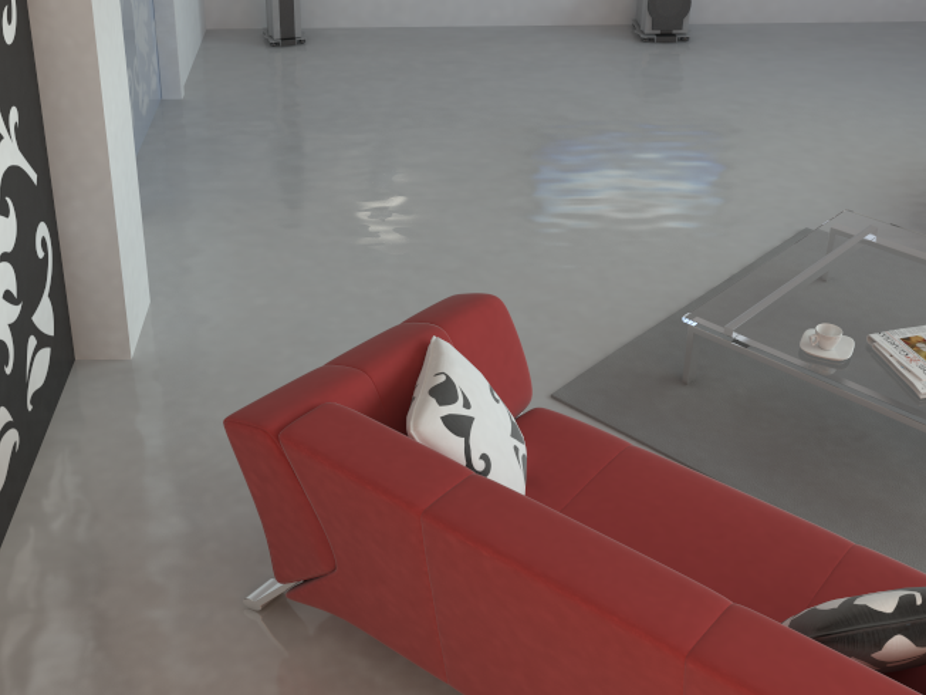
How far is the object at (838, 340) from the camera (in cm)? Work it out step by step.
Edges: (799, 344), (855, 344)
Real size ≈ 17.0 cm
Apparent size = 855 - 799 = 56 px
Focal length ≈ 1260 px
Distance from the camera = focal length · real size / apparent size = 1260 · 17.0 / 56 = 382.5 cm
